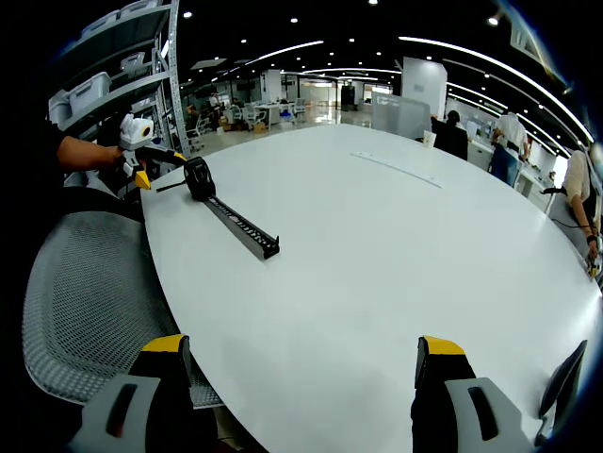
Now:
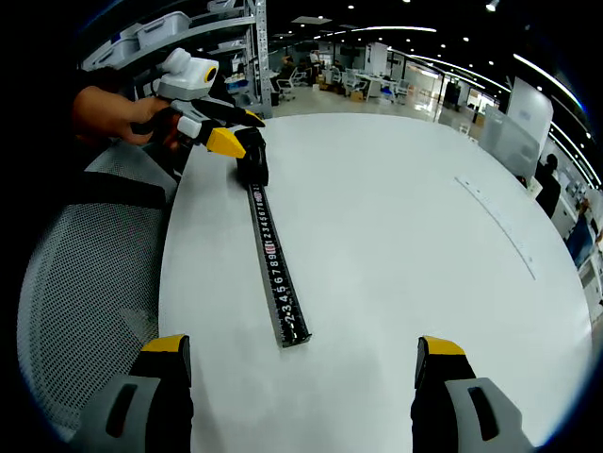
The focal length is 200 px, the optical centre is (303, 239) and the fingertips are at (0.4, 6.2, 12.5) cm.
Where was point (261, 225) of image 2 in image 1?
[226, 218]
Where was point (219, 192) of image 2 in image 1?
[179, 209]
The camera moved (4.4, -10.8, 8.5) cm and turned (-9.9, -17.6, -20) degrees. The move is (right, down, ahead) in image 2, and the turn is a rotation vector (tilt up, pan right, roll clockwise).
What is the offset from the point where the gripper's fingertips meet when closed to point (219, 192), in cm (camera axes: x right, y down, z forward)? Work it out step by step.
Match in image 1: (179, 209)
Lens distortion: too large to triangulate
Depth ~ 28.7 cm
Right of the camera ~ -13.2 cm
Down from the camera ~ -7.4 cm
Offset = (right, down, depth) - fingertips = (-13.2, -7.4, 28.7) - (0.4, 6.2, 12.5) = (-13.6, -13.6, 16.2) cm
Would closing now pinch that exact spot? no
